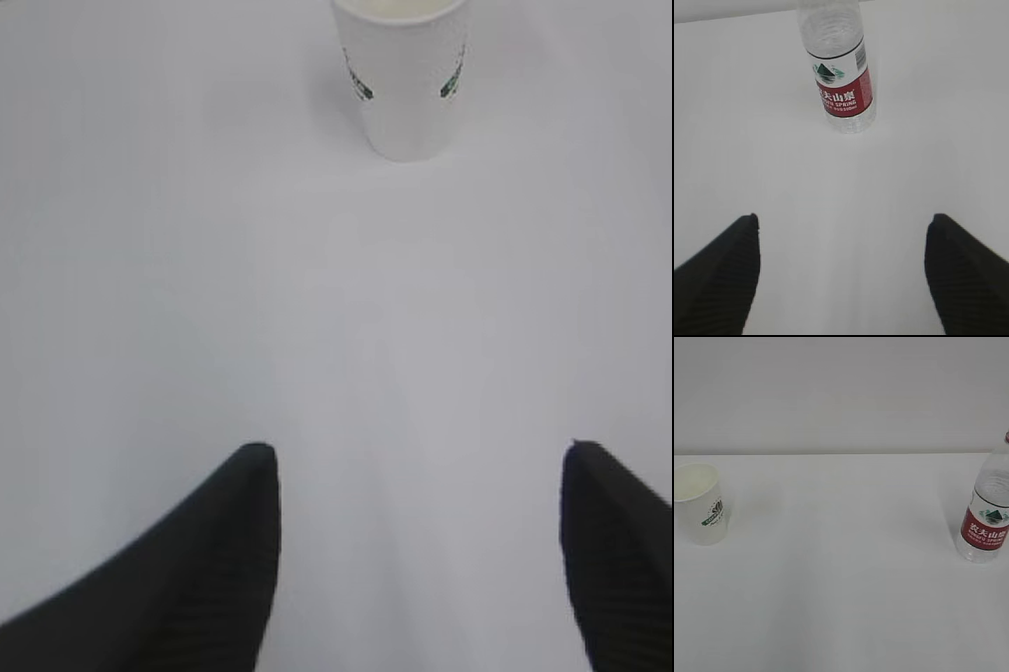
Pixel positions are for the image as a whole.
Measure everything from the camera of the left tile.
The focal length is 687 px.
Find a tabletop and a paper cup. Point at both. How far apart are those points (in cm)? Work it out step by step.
Tabletop: pixel (408, 322), depth ≈ 39.0 cm
Paper cup: pixel (405, 77), depth ≈ 37.9 cm
Difference in the image plane ≈ 13.5 cm
Depth difference = 39.0 - 37.9 = 1.1 cm
Distance = √(difference in the image plane² + depth difference²) = √(13.5² + 1.1²) = 13.5 cm
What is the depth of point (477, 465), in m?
0.346
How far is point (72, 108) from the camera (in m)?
0.491
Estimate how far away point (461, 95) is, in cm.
48.1
